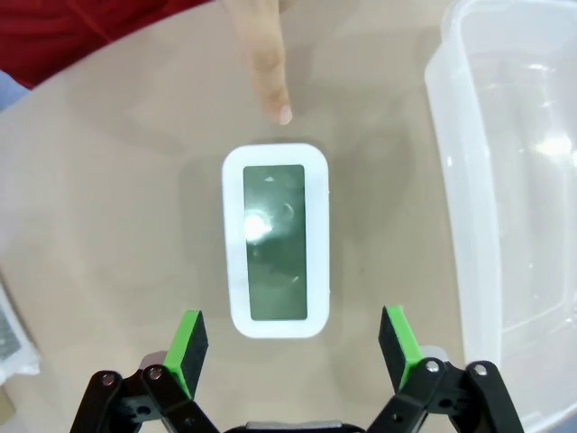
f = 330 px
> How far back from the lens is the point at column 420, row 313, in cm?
27.1 cm.
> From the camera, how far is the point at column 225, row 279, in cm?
27.4 cm.
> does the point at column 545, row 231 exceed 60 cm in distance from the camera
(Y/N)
N.
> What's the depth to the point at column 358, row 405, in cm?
29.0 cm.
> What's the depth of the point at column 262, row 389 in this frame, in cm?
29.1 cm.
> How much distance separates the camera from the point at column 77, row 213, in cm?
27.1 cm.
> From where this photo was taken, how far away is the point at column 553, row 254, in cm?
25.6 cm.
